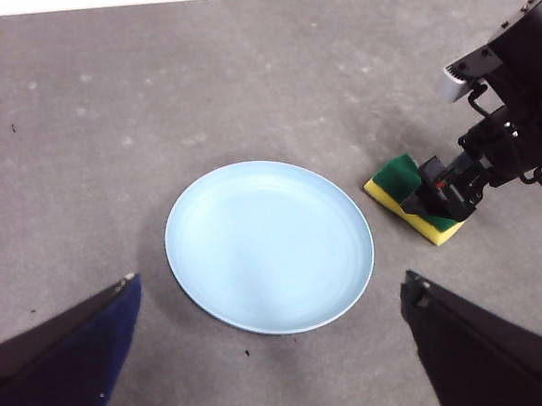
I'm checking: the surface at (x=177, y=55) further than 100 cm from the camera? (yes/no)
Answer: No.
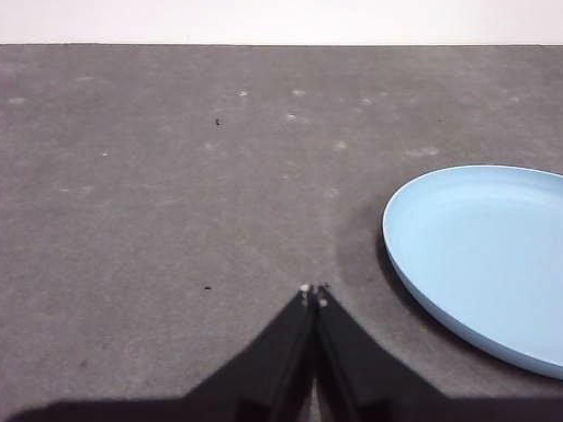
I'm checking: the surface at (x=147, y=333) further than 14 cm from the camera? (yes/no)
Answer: Yes.
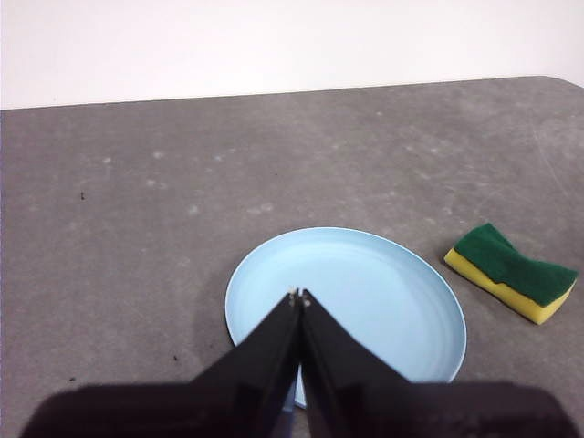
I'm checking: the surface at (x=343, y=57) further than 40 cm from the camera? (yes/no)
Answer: Yes.
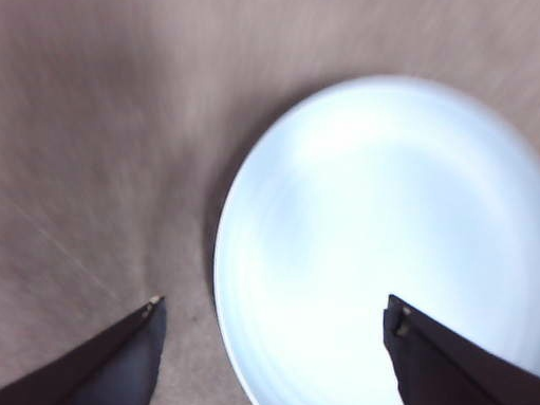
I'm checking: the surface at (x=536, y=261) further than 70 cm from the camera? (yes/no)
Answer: No.
